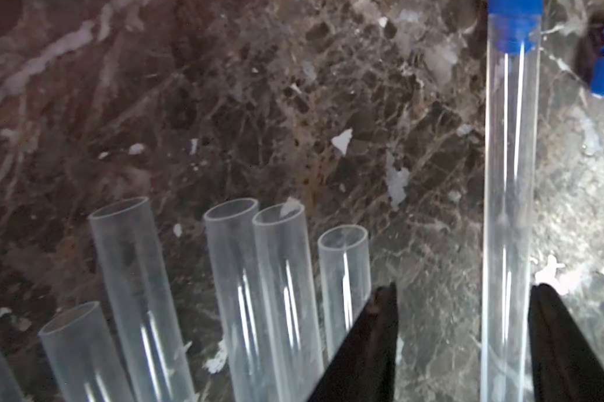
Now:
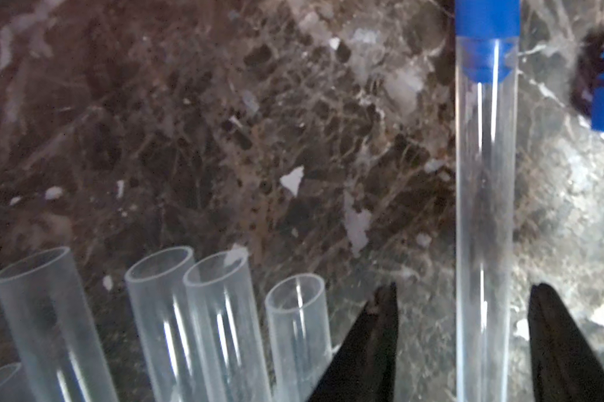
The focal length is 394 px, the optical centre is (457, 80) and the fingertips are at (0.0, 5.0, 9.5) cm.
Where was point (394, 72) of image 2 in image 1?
[432, 47]
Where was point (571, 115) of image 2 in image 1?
[584, 87]
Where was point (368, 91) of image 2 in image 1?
[410, 64]
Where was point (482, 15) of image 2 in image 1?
out of view
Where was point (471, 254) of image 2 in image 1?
[497, 209]
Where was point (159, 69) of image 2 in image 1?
[233, 42]
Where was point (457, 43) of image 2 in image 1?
[488, 21]
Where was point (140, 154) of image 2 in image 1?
[212, 116]
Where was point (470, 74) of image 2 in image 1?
[499, 46]
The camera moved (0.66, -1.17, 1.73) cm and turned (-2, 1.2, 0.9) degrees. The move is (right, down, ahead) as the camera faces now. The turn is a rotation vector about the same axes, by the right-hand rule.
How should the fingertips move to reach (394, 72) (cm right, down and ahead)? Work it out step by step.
Match in image 1: (432, 47)
Lens distortion: small
With the camera's turn undone = (432, 47) rotated by (2, -1.2, -0.9) degrees = (423, 34)
Shift in y = 34 − 72 = -38 px
Pixels from centre = 34 − 80 = -46 px
Depth = (focal length × move down − pixels from centre × move ahead) / shift = (394 × (-1.17) − (-46) × 1.73) / (-38) = (-460.98 − (-79.58)) / (-38) = -381.4 / (-38) = 10.0 cm
Right of the camera = (x − centre x) × depth / focal length = (394 − 457) × 10.0 / 394 = -1.6 cm
Down from the camera = (y − centre y) × depth / focal length = (72 − 80) × 10.0 / 394 = -0.2 cm
From the fingertips = (right, down, depth) − fingertips = (-1.6, -0.2, 10.0) − (0.0, 5.0, 9.5) = (-1.6, -5.2, 0.5) cm
Between the fingers? no
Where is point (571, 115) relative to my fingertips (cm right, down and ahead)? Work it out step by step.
Match in image 1: (584, 87)
Lens distortion: small
With the camera's turn undone = (584, 87) rotated by (2, -1.2, -0.9) degrees = (575, 71)
Shift in y = 71 − 115 = -44 px
Pixels from centre = 71 − 80 = -9 px
Depth = (focal length × move down − pixels from centre × move ahead) / shift = (394 × (-1.17) − (-9) × 1.73) / (-44) = (-460.98 − (-15.57)) / (-44) = -445.41 / (-44) = 10.1 cm
Right of the camera = (x − centre x) × depth / focal length = (571 − 457) × 10.1 / 394 = 2.9 cm
Down from the camera = (y − centre y) × depth / focal length = (115 − 80) × 10.1 / 394 = 0.9 cm
From the fingertips = (right, down, depth) − fingertips = (2.9, 0.9, 10.1) − (0.0, 5.0, 9.5) = (2.9, -4.1, 0.6) cm
Between the fingers? no
